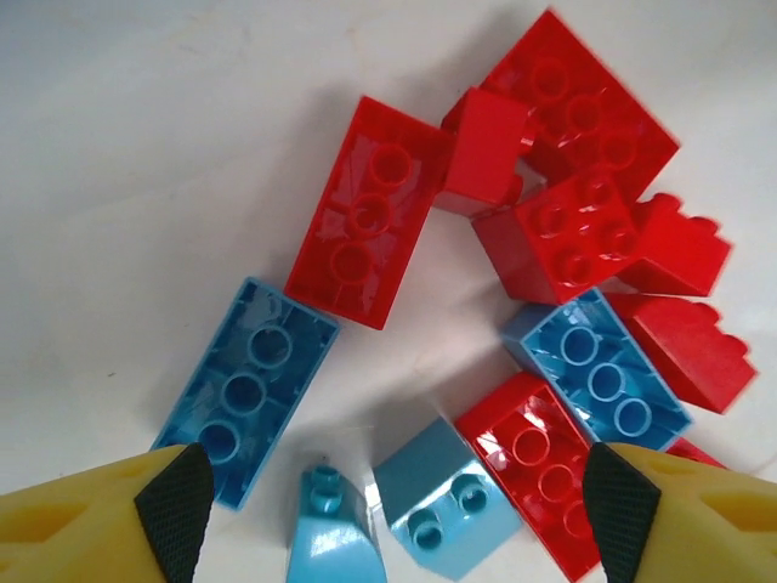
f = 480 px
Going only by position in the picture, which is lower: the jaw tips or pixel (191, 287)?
The jaw tips are lower in the picture.

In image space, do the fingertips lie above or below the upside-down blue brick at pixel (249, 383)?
The fingertips appear below the upside-down blue brick at pixel (249, 383) in the 2D image.

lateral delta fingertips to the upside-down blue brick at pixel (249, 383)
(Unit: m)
Just about 0.043 m left.

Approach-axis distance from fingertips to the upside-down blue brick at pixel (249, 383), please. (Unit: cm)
4.6 cm ahead.

